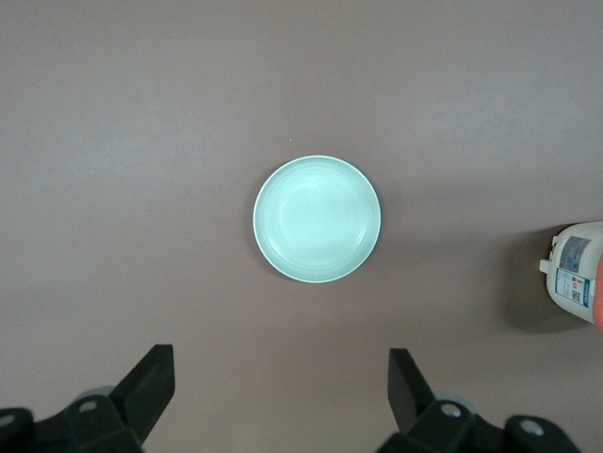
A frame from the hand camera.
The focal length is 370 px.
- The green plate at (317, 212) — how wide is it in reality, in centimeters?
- The width across the green plate at (317, 212) works out to 18.3cm.
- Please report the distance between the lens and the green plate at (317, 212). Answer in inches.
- The green plate at (317, 212) has a depth from the camera of 21.4in.
